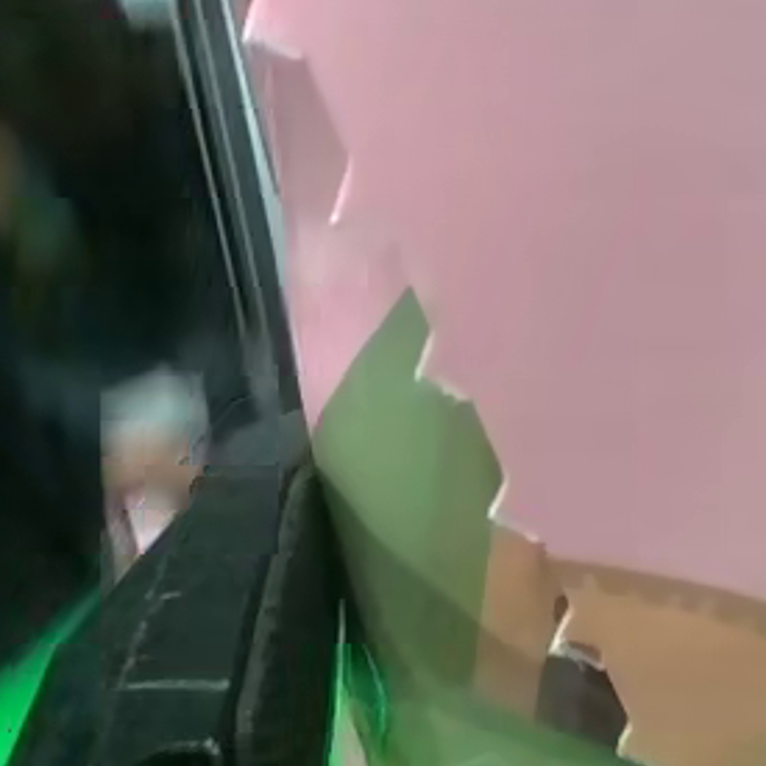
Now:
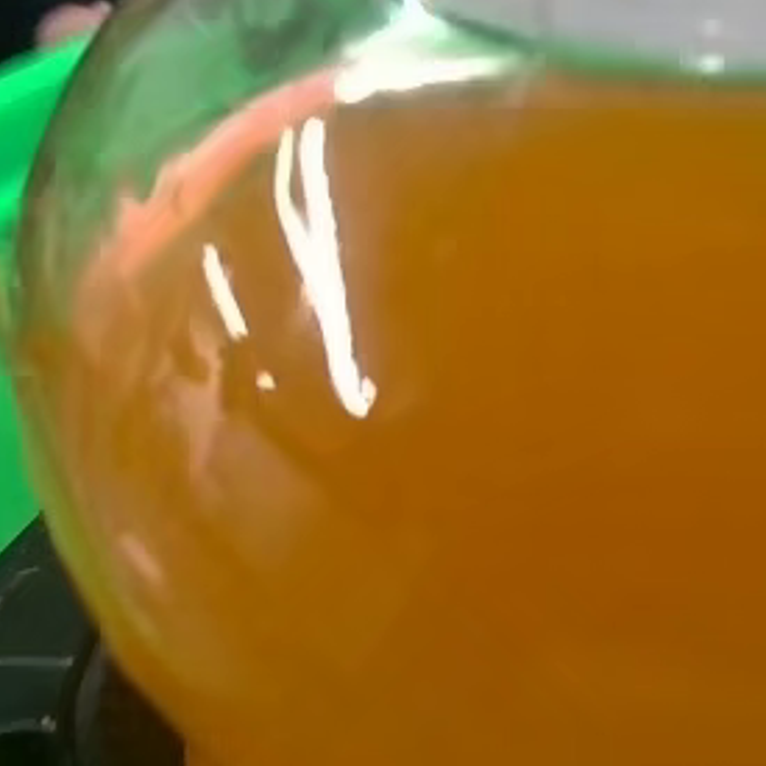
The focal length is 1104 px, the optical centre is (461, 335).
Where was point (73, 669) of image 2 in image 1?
on the gripper
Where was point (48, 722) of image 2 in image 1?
on the gripper
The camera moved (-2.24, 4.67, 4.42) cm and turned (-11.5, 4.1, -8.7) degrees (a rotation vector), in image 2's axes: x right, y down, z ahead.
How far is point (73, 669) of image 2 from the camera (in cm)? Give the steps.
Same point in image 1: it moves with the camera, so can't triangulate
Depth ≈ 6.4 cm
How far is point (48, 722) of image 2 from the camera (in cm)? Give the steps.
Same point in image 1: it moves with the camera, so can't triangulate
Depth ≈ 6.4 cm
